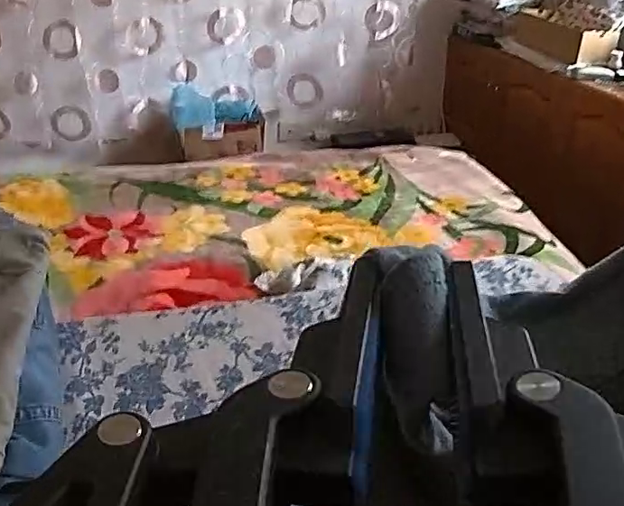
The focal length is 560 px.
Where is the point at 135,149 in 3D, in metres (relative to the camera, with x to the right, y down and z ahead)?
(-0.720, -0.387, 2.142)

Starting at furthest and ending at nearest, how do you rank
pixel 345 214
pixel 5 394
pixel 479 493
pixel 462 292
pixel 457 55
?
pixel 457 55 → pixel 345 214 → pixel 5 394 → pixel 462 292 → pixel 479 493

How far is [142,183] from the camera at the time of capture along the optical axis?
54.61 inches

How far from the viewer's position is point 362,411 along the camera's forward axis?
0.273ft

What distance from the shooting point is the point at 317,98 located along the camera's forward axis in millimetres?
2250

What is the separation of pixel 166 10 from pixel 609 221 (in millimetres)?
1755

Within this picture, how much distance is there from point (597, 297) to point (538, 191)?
1961mm

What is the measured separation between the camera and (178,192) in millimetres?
1370

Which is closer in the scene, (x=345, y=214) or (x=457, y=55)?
(x=345, y=214)

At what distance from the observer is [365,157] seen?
5.381 ft

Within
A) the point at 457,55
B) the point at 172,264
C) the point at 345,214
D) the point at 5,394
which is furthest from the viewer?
the point at 457,55

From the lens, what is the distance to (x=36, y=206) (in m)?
1.224

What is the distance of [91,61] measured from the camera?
1.917 metres

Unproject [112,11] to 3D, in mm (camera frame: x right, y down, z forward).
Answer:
(-777, -849, 1847)

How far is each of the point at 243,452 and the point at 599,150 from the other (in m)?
1.847

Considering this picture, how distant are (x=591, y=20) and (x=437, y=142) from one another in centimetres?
82.8

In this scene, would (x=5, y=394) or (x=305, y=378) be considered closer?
(x=305, y=378)

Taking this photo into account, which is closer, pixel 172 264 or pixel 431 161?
pixel 172 264

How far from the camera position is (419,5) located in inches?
84.91

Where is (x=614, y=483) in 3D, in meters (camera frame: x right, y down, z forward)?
(0.035, 0.030, 0.058)

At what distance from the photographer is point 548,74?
1.773 m

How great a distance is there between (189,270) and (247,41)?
1.305 m

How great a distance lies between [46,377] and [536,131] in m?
1.899
